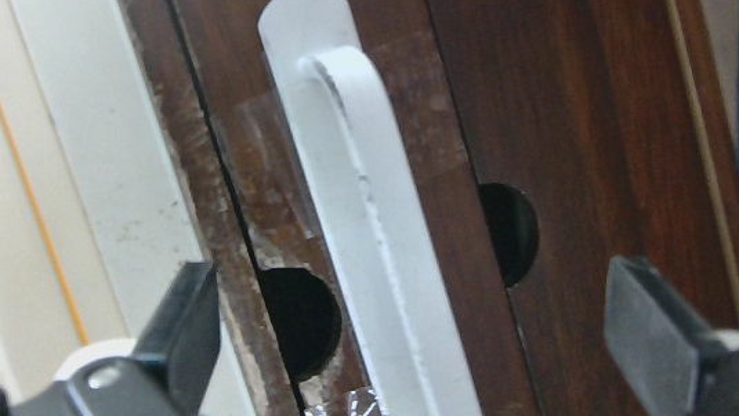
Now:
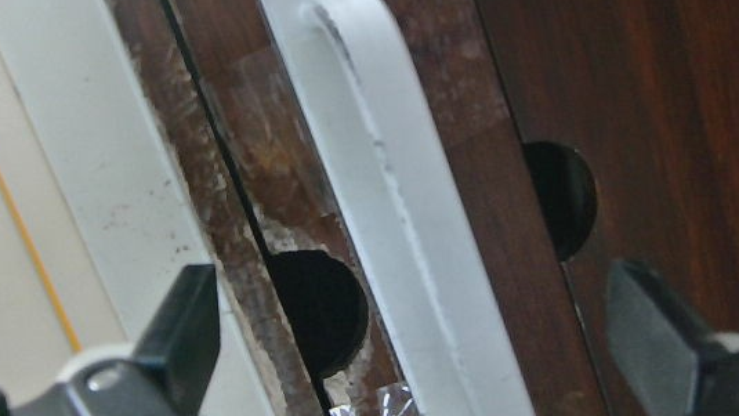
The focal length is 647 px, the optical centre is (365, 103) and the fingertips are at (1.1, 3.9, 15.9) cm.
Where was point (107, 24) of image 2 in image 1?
[134, 66]
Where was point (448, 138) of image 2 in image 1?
[417, 177]
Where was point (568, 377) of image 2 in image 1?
[510, 390]
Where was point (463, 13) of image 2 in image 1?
[433, 71]
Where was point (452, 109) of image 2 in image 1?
[420, 152]
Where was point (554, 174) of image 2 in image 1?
[502, 213]
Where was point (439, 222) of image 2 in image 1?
[410, 245]
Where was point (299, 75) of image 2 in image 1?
[294, 117]
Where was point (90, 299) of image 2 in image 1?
[100, 302]
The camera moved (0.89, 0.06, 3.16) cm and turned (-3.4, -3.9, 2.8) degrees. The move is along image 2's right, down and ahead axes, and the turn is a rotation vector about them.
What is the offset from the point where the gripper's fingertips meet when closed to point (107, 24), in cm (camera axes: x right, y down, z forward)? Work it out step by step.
Match in image 1: (134, 66)
Lens distortion: small
With the camera's turn undone = (134, 66) rotated by (3.4, 3.9, -2.8) degrees = (179, 39)
Disparity in x = 179 − 107 = 72 px
Pixels from centre = 179 − 365 = -186 px
Depth = (focal length × move right − pixels from centre × move ahead) ÷ disparity = (647 × 0.89 − (-186) × 3.16) ÷ 72 = (575.83 − (-587.76)) ÷ 72 = 1163.59 ÷ 72 = 16.2 cm
Right of the camera = (x − centre x) × depth ÷ focal length = (107 − 365) × 16.2 ÷ 647 = -6.5 cm
Down from the camera = (y − centre y) × depth ÷ focal length = (24 − 103) × 16.2 ÷ 647 = -2.0 cm
Offset = (right, down, depth) − fingertips = (-6.5, -2.0, 16.2) − (1.1, 3.9, 15.9) = (-7.6, -5.9, 0.3) cm
Between the fingers? no
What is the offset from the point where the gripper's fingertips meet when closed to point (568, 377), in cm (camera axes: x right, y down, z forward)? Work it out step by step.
Match in image 1: (510, 390)
Lens distortion: small
With the camera's turn undone = (510, 390) rotated by (3.4, 3.9, -2.8) degrees = (566, 342)
Disparity in y = 342 − 377 = -35 px
Pixels from centre = 342 − 103 = 239 px
Depth = (focal length × move down − pixels from centre × move ahead) ÷ disparity = (647 × 0.06 − 239 × 3.16) ÷ (-35) = (38.82 − 755.24) ÷ (-35) = -716.42 ÷ (-35) = 20.5 cm
Right of the camera = (x − centre x) × depth ÷ focal length = (568 − 365) × 20.5 ÷ 647 = 6.4 cm
Down from the camera = (y − centre y) × depth ÷ focal length = (377 − 103) × 20.5 ÷ 647 = 8.7 cm
Offset = (right, down, depth) − fingertips = (6.4, 8.7, 20.5) − (1.1, 3.9, 15.9) = (5.3, 4.8, 4.6) cm
Between the fingers? no
